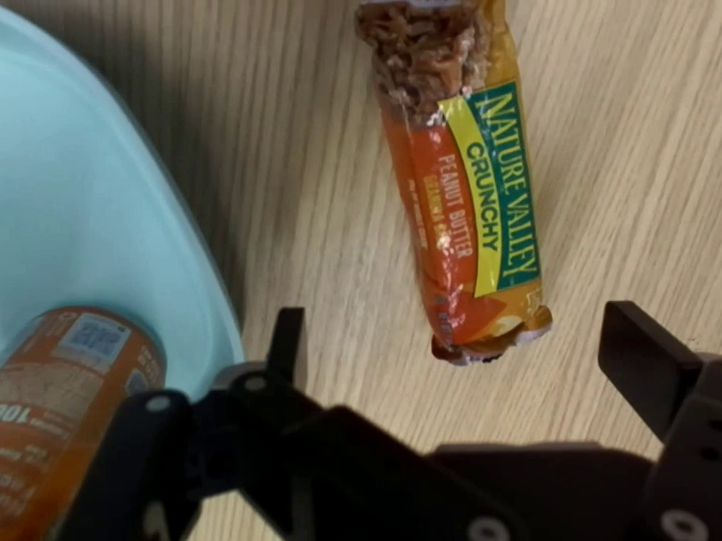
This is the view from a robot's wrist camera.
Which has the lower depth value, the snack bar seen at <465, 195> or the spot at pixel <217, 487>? the spot at pixel <217, 487>
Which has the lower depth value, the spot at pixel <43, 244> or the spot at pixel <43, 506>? the spot at pixel <43, 506>
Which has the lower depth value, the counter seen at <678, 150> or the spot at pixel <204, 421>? the spot at pixel <204, 421>
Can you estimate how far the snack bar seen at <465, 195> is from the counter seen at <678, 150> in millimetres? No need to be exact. ~85 mm
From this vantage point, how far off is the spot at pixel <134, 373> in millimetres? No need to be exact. ~187 mm
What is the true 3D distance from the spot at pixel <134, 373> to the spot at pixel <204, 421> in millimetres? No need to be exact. ~92 mm
